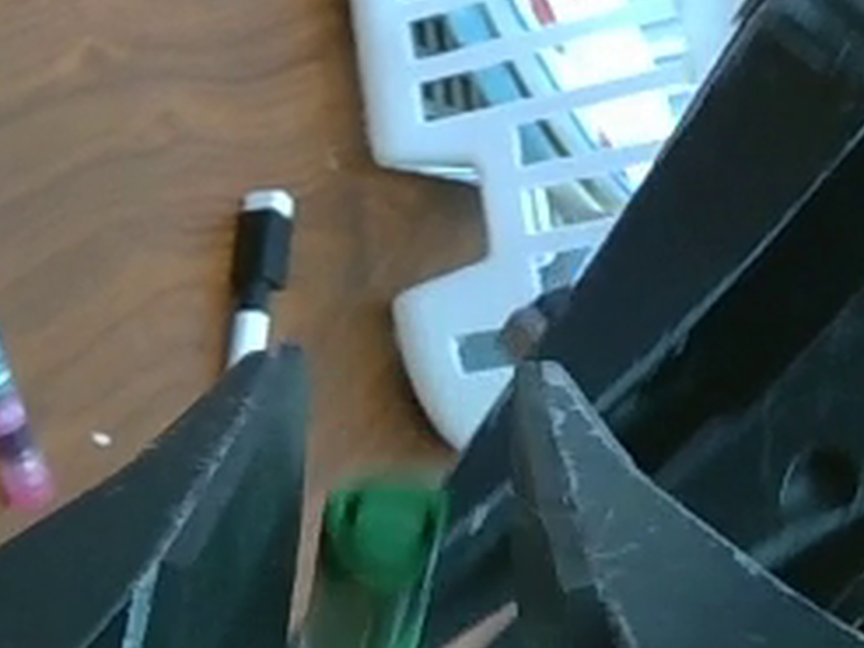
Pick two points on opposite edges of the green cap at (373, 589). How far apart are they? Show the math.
Actual span: about 1.2 cm
Endpoints: (317, 576), (426, 601)
Apparent span = sqrt((426 - 317)^2 + (601 - 576)^2) = 112 px
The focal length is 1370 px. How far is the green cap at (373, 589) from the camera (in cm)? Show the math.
Distance from the camera = focal length * actual span / apparent span = 1370 * 1.2 / 112 = 14.7 cm
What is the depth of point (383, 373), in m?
0.48
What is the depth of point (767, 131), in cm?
17.6
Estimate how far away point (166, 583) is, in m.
0.09
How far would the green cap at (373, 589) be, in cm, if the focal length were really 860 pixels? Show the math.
Distance from the camera = focal length * actual span / apparent span = 860 * 1.2 / 112 = 9.2 cm
